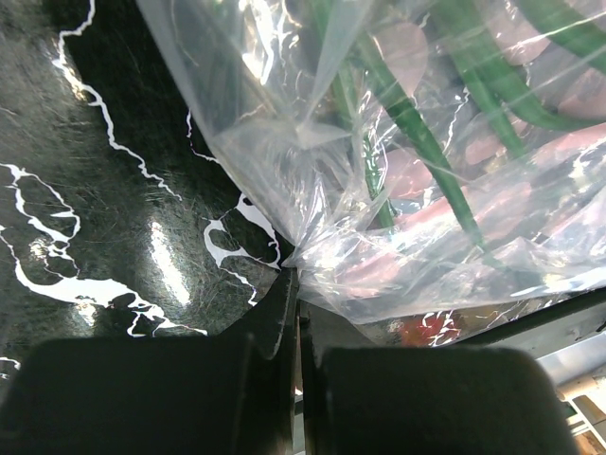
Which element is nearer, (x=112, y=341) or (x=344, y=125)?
(x=112, y=341)

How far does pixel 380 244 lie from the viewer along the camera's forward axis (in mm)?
149

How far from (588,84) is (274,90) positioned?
107mm

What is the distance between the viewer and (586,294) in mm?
368

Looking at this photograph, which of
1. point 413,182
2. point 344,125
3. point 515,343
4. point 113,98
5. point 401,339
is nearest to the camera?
point 113,98

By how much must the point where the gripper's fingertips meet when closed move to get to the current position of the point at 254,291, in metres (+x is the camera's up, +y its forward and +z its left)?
(-0.006, 0.005, 0.019)

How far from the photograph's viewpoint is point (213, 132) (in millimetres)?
96

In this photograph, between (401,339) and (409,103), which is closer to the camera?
(409,103)

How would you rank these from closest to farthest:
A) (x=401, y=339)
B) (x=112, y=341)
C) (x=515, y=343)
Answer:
1. (x=112, y=341)
2. (x=401, y=339)
3. (x=515, y=343)

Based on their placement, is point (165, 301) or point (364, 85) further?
point (165, 301)

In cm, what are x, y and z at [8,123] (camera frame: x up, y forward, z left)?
(2.3, 7.9, 6.4)

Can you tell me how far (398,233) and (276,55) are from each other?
0.289 feet

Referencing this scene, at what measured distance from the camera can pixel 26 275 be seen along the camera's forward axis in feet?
0.36

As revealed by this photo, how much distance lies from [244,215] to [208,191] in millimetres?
16

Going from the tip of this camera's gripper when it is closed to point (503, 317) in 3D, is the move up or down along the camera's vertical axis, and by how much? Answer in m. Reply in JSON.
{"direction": "down", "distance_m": 0.051}

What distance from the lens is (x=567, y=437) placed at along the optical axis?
30 mm

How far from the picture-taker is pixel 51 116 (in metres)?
0.08

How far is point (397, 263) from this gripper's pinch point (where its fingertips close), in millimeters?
44

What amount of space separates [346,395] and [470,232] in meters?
0.15

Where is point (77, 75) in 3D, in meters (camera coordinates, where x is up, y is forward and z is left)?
(0.033, 0.076, 0.047)

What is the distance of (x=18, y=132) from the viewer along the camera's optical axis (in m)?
0.08

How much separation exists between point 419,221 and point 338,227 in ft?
0.12

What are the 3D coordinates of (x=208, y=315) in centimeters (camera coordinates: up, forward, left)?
(-3.5, 15.6, 4.0)

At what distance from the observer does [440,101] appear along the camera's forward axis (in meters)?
0.11

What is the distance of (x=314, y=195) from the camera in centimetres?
12.1

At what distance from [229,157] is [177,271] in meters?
0.05

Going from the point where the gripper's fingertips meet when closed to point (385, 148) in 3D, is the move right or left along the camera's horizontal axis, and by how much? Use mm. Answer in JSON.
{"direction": "right", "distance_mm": 28}
